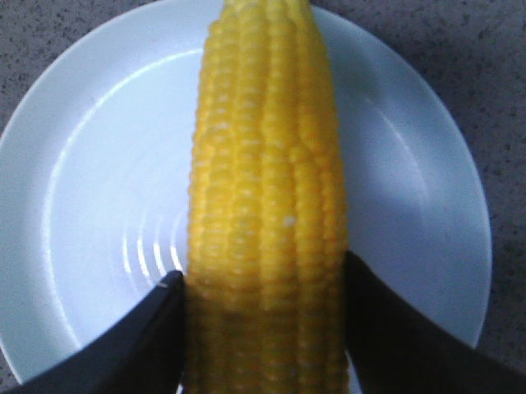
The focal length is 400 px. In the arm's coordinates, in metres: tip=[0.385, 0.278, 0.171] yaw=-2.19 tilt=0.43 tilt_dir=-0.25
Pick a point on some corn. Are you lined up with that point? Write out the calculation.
Corn: pixel (267, 233)
Spot straight below the gripper: (271, 298)
Gap right in the picture ≈ 0.003 m
Gap up in the picture ≈ 0.020 m
Picture right, in the arm's axes = (cos(yaw), sin(yaw)) = (cos(-2.19), sin(-2.19)) = (-0.580, -0.814)
Picture up, in the arm's axes = (-sin(yaw), cos(yaw)) = (0.814, -0.580)
Move = gap right · picture right + gap up · picture up = 0.003 · (-0.580, -0.814) + 0.020 · (0.814, -0.580) = (0.015, -0.014) m
New position = tip + move = (0.385, 0.278) + (0.015, -0.014) = (0.400, 0.264) m
Distance to move = √(0.015² + (-0.014)²) = 0.021 m
Lined up (within 0.02 m)? 0.021 ≥ 0.02, so no
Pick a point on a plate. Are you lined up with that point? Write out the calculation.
Plate: pixel (95, 147)
Spot straight below the gripper: (271, 298)
Gap right in the picture ≈ -0.077 m
Gap up in the picture ≈ 0.052 m
Picture right, in the arm's axes = (cos(yaw), sin(yaw)) = (cos(-2.19), sin(-2.19)) = (-0.580, -0.814)
Picture up, in the arm's axes = (-sin(yaw), cos(yaw)) = (0.814, -0.580)
Move = gap right · picture right + gap up · picture up = -0.077 · (-0.580, -0.814) + 0.052 · (0.814, -0.580) = (0.087, 0.033) m
New position = tip + move = (0.385, 0.278) + (0.087, 0.033) = (0.472, 0.311) m
Distance to move = √(0.087² + 0.033²) = 0.093 m
Lined up (within 0.02 m)? 0.093 ≥ 0.02, so no
